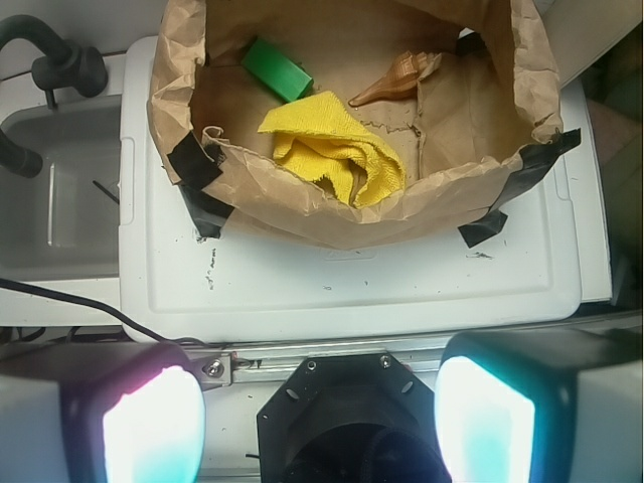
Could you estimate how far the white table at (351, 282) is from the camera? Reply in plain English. Roughly 29.1 cm.
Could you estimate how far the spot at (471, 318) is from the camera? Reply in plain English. Roughly 28.4 cm.
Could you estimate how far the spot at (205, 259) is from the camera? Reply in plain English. Roughly 29.8 cm.
